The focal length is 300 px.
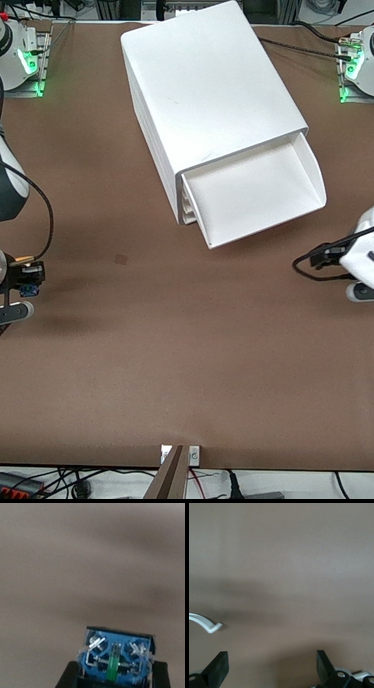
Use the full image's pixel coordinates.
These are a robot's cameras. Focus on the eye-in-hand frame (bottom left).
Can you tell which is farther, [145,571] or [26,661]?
[26,661]

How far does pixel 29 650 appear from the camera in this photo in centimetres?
36.2

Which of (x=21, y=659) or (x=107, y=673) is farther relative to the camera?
(x=21, y=659)

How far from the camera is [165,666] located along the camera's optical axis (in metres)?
0.150

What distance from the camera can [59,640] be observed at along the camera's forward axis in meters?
0.348

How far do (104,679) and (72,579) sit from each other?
0.605 feet

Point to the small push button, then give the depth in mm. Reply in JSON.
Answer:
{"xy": [115, 672], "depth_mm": 145}

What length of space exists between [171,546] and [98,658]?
173mm

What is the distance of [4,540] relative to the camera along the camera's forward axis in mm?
324

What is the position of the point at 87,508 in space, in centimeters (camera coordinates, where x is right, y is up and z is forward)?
(-0.5, 8.7, 29.2)

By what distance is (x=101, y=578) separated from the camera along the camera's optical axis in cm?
31.3

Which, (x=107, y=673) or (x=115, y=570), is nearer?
(x=107, y=673)

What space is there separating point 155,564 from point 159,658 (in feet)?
0.352

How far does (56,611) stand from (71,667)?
0.184 m

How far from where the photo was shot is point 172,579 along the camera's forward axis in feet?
0.969

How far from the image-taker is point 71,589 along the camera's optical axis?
12.78 inches

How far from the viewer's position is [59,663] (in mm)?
358

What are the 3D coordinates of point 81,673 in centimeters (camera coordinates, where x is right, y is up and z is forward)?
(-0.5, -3.9, 15.4)
